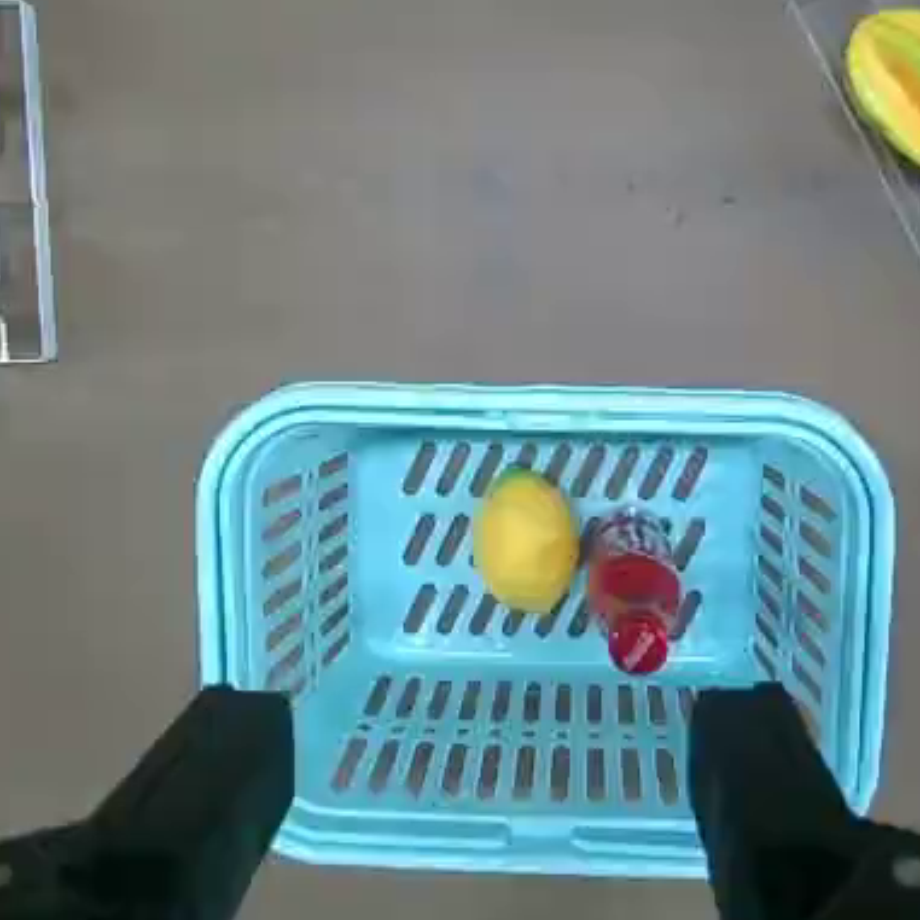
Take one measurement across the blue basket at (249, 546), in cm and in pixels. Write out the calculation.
Real size ≈ 32.2 cm
Edges: (198, 623), (889, 638)
Size in the image = √((889 - 198)² + (638 - 623)²) = 691 px
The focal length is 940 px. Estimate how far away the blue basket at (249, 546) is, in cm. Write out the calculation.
Distance = focal length · real size / size in the image = 940 · 32.2 / 691 = 43.8 cm
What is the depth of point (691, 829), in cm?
45.3
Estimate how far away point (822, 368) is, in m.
0.593
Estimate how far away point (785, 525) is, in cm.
52.8
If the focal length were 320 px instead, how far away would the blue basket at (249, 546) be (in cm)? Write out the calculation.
Distance = focal length · real size / size in the image = 320 · 32.2 / 691 = 14.9 cm
